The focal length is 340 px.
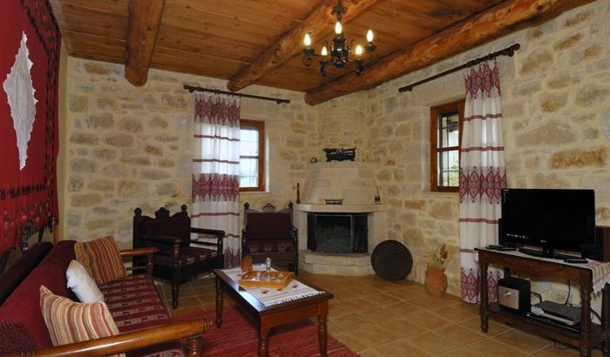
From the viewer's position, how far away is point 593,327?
2432mm

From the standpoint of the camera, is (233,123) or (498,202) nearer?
(498,202)

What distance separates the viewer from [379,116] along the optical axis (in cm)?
499

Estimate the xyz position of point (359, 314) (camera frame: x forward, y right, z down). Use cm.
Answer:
(324, 53, 132)

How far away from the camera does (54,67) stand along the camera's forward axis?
2.87 metres

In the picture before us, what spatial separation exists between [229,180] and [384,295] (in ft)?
8.00

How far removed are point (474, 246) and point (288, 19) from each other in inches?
114

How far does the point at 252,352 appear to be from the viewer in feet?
8.24

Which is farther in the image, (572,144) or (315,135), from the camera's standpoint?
(315,135)

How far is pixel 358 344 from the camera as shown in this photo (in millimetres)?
2650

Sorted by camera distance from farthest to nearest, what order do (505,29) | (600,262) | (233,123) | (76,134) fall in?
1. (233,123)
2. (76,134)
3. (505,29)
4. (600,262)

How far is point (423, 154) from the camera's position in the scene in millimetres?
4297

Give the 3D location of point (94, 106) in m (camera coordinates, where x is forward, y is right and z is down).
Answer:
(3.98, -2.50, -0.85)

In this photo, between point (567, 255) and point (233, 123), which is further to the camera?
point (233, 123)

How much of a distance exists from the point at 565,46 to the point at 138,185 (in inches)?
185

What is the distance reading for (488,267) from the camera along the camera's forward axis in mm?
3270

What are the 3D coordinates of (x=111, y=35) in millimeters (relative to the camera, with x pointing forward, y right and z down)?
(3379, -1953, -1444)

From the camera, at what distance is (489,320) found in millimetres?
3102

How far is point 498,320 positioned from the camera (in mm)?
3086

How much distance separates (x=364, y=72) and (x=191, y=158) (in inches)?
100

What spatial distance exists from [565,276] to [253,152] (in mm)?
3949

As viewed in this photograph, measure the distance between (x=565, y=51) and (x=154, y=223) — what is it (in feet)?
14.4

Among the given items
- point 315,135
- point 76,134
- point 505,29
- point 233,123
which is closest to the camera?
point 505,29
